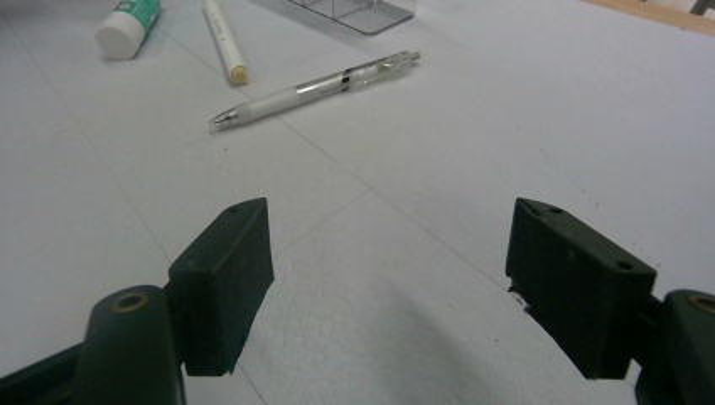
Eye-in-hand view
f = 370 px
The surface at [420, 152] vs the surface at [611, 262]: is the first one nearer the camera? no
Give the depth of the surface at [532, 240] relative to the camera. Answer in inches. 3.5
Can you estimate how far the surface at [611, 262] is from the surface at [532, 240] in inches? 0.9
